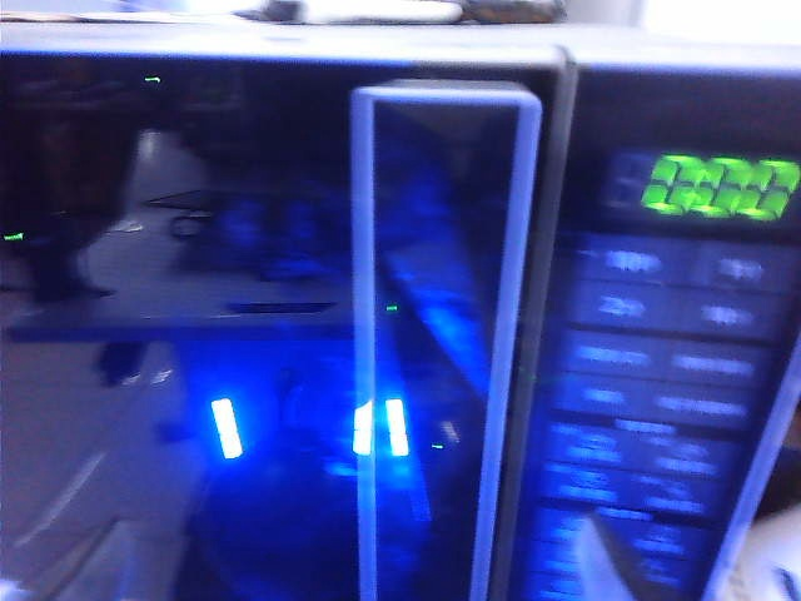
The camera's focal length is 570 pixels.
Q: With pixel x growing to the right, is the x of the green display minus the x of the handle positive or negative?
A: positive B: negative
A: A
Q: If the photo were cut along a vertical line running between the green display and the handle, which piece would hold the green display, the left or right one?
A: left B: right
A: B
